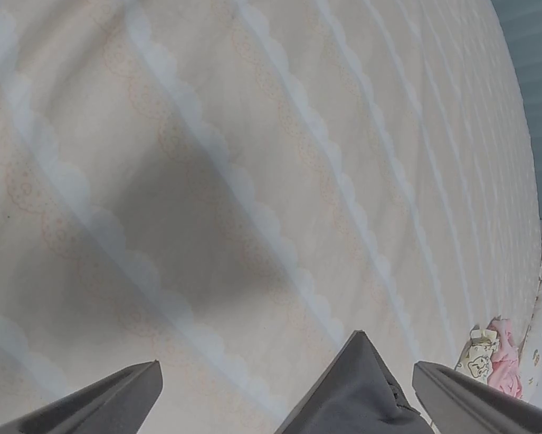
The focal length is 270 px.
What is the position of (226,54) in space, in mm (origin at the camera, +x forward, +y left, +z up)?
(156, 28, 101)

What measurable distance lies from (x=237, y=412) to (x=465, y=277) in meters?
0.39

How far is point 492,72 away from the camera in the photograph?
491 mm

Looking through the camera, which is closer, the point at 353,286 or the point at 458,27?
the point at 353,286

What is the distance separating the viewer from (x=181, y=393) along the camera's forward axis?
0.463 feet

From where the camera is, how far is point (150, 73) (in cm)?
13.3

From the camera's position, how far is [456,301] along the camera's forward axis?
13.72 inches

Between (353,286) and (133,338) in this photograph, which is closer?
(133,338)

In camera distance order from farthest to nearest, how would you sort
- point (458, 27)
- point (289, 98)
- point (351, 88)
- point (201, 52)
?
point (458, 27) > point (351, 88) > point (289, 98) > point (201, 52)

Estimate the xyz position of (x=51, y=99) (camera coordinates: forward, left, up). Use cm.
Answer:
(10.7, 10.6, 5.8)

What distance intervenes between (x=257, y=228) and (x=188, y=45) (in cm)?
11.7

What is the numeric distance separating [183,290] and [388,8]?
0.34m

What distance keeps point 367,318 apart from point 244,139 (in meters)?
0.18

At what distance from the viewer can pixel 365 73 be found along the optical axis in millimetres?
224

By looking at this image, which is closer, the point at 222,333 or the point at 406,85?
the point at 222,333

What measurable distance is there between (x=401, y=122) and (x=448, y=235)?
6.68 inches

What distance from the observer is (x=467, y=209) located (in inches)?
14.06

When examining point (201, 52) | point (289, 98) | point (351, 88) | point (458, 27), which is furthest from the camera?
point (458, 27)

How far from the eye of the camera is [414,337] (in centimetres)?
28.2

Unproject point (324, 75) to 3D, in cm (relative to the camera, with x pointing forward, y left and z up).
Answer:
(19.7, -4.0, 11.0)

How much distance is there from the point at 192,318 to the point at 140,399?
0.07m

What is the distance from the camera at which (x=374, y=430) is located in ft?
0.71

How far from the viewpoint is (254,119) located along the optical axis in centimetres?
16.7
